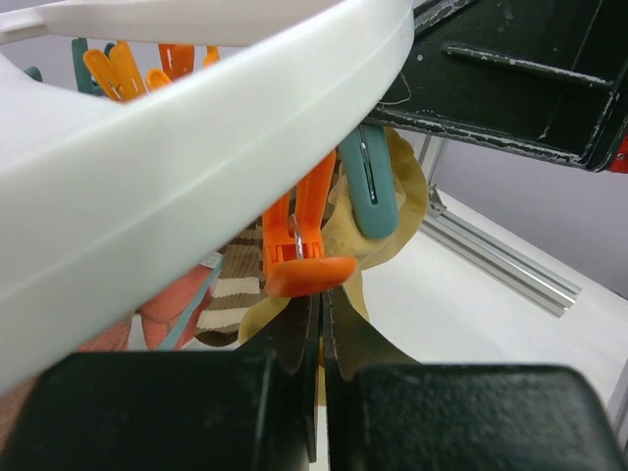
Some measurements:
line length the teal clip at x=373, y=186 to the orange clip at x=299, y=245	3.2 cm
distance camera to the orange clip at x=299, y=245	11.2 cm
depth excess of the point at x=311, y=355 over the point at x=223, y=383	4.6 cm
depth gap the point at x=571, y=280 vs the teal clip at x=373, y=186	50.9 cm
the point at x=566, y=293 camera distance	56.8 cm
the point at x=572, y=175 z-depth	64.6 cm
